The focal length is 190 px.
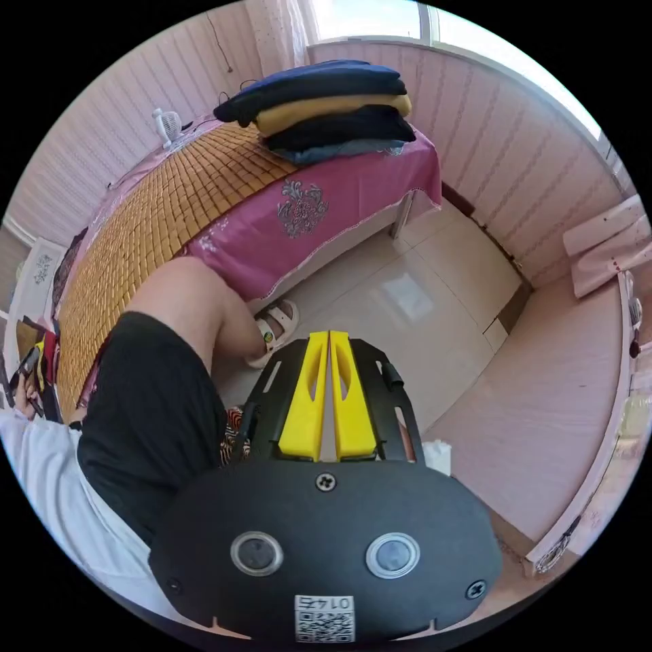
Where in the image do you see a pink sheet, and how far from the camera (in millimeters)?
[326,204], 422 millimeters

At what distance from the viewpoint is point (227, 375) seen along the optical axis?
33.41 inches

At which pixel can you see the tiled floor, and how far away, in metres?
[421,299], 0.821 metres

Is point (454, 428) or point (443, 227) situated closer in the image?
point (454, 428)

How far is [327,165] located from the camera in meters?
0.329

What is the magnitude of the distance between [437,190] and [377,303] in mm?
539

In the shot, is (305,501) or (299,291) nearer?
(305,501)

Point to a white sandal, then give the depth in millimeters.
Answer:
[280,316], 797 millimeters

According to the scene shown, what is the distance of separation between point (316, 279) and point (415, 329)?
1.679 feet

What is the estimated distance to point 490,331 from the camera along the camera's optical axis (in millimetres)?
754

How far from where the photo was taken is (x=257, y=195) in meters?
0.320

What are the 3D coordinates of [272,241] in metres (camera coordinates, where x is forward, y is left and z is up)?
(0.423, 0.123, 0.214)

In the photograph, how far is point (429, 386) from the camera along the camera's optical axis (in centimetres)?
73.7

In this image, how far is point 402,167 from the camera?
0.423 meters

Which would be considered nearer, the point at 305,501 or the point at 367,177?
the point at 305,501

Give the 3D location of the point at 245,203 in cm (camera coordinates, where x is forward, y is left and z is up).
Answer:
(32.0, 15.9, 25.8)

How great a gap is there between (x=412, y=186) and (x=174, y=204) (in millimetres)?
786

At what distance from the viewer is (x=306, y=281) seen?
88.5 cm

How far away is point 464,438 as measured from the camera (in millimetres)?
661

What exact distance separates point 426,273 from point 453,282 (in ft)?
0.505
